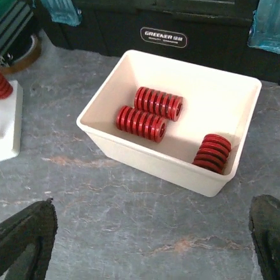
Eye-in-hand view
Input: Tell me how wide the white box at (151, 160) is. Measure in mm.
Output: Just about 142 mm.
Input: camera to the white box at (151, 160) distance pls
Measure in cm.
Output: Maybe 21.8 cm.
